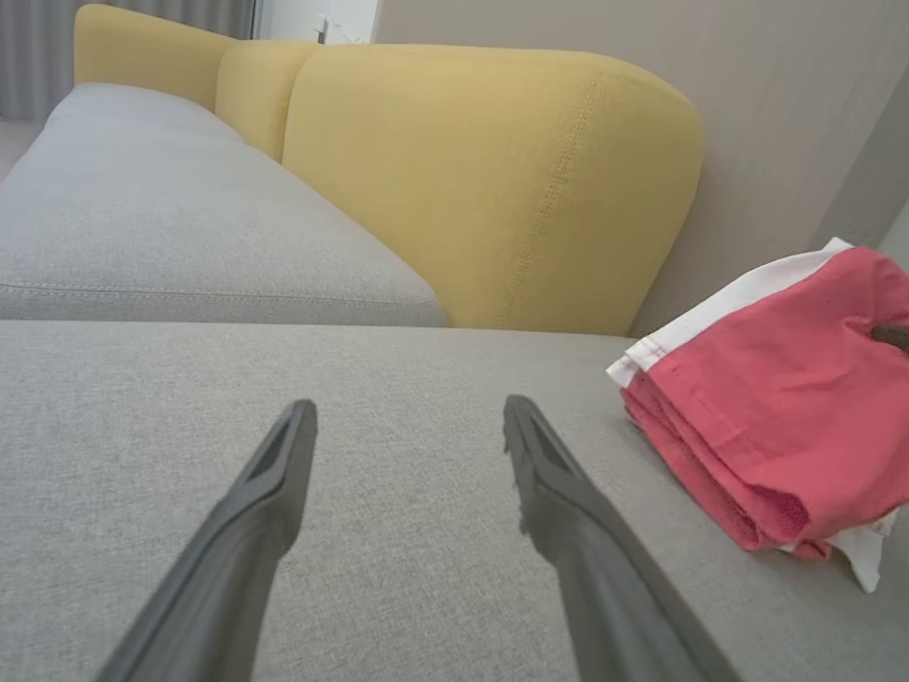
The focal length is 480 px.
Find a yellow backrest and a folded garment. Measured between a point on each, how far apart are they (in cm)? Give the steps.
Yellow backrest: at (484, 176), depth ≈ 65.7 cm
Folded garment: at (805, 418), depth ≈ 26.2 cm
Gap across the image ≈ 31.8 cm
Depth gap = 65.7 - 26.2 = 39.5 cm
Straight-line distance = √(gap across the image² + depth gap²) = √(31.8² + 39.5²) = 50.7 cm
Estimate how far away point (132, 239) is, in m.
0.501
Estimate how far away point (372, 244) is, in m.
0.766
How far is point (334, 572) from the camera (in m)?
0.182
